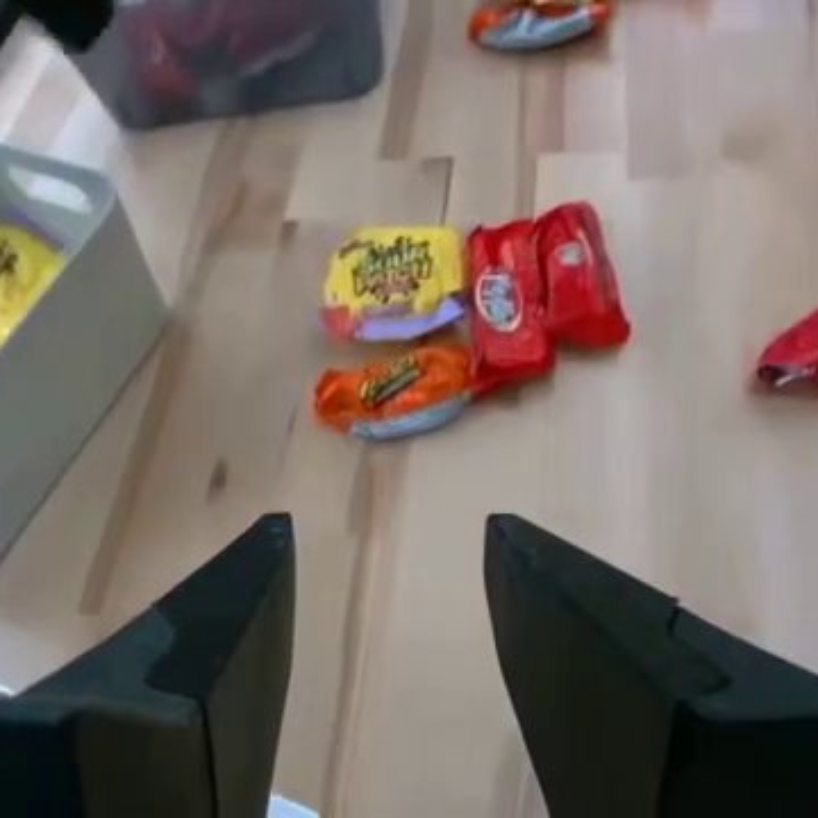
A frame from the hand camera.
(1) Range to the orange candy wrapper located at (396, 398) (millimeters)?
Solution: About 311 mm.
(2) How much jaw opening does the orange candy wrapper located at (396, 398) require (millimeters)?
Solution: Looks like 33 mm.
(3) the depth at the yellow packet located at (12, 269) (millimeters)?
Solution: Approximately 385 mm.
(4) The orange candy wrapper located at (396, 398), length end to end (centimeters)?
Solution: I'd put the orange candy wrapper located at (396, 398) at 6.7 cm.
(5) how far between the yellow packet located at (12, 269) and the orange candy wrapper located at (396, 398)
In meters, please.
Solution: The distance is about 0.219 m.
